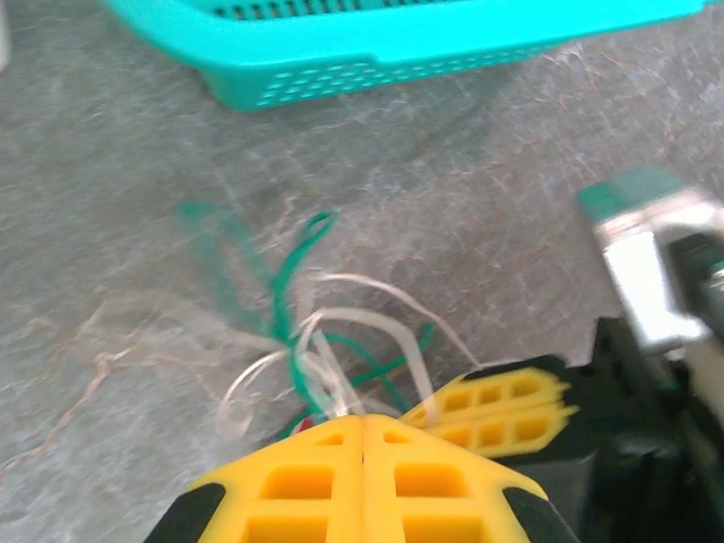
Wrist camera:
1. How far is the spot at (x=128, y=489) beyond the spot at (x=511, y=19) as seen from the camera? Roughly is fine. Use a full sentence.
With the spot at (x=511, y=19) set to zero depth, the spot at (x=128, y=489) sits at 44 mm.
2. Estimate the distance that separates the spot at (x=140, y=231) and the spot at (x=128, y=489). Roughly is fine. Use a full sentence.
Measured in 3D, the distance from the spot at (x=140, y=231) to the spot at (x=128, y=489) is 106 mm.
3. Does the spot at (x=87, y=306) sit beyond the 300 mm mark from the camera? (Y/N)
N.
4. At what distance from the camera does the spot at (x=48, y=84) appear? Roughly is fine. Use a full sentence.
The z-distance from the camera to the spot at (x=48, y=84) is 187 mm.
